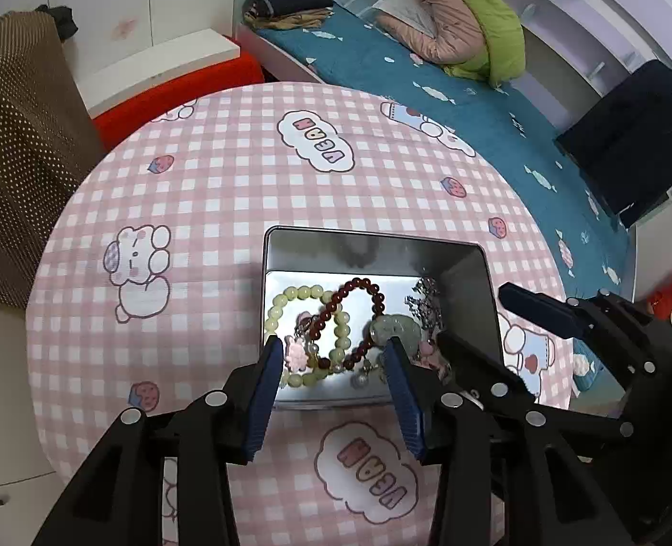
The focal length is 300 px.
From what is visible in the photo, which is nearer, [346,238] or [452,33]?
[346,238]

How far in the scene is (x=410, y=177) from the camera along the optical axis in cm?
28.3

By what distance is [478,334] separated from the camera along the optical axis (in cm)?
18.2

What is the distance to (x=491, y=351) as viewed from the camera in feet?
0.54

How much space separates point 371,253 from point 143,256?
0.568ft

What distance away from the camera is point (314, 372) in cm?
19.0

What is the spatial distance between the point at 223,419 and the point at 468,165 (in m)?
0.36

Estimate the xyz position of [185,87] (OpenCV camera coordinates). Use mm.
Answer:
(-516, -635, 761)

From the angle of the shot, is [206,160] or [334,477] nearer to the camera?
[334,477]

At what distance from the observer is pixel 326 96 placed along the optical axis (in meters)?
0.30

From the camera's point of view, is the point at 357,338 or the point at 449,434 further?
the point at 357,338

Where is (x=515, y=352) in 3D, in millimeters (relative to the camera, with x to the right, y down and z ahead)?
(173, 77, 238)

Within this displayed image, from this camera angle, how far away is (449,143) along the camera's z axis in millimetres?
324

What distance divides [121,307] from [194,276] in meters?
0.07

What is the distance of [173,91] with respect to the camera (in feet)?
2.43

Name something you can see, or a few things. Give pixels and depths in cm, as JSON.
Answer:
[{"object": "metal tin", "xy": [489, 292], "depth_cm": 17.4}]

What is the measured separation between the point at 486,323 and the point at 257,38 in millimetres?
1251

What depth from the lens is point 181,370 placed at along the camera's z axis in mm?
173
